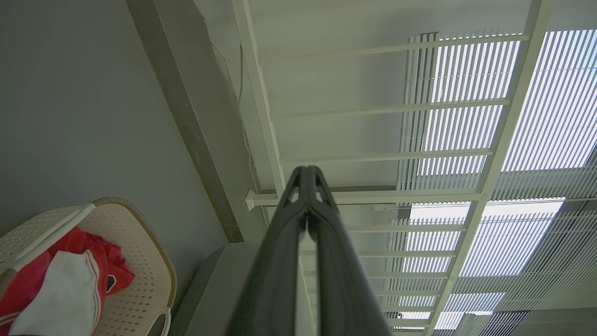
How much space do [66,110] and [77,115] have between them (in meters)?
0.021

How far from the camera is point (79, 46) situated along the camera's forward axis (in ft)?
1.423

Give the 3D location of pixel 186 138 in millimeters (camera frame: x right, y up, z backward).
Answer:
(-360, 71, -736)

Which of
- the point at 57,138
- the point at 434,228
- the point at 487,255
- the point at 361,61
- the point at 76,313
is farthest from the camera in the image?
the point at 487,255

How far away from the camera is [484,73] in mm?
822

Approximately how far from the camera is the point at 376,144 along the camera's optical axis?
42.92 inches

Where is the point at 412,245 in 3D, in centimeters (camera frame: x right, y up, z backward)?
(60.4, -44.8, -117.9)

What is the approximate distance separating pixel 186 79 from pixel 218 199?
1.438ft

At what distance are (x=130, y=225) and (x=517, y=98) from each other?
105.9cm

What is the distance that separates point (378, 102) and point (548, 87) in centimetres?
67.1

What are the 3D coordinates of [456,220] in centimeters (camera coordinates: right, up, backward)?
(77.0, -29.2, -108.0)

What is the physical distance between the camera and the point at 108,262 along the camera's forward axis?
413 millimetres

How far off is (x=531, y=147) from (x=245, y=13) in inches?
51.53

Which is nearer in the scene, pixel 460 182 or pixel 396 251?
pixel 460 182

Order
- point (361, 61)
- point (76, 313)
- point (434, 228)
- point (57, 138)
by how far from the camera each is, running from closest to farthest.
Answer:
1. point (76, 313)
2. point (57, 138)
3. point (361, 61)
4. point (434, 228)

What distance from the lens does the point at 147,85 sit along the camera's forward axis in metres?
0.605

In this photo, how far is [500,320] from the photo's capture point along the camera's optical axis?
1.611m

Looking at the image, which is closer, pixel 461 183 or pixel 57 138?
pixel 57 138

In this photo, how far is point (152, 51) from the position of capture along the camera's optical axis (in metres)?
0.600

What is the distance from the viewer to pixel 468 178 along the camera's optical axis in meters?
1.023

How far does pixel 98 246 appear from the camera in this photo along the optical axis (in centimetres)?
39.6

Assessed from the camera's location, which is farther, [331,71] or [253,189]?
[253,189]

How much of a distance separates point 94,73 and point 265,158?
748mm
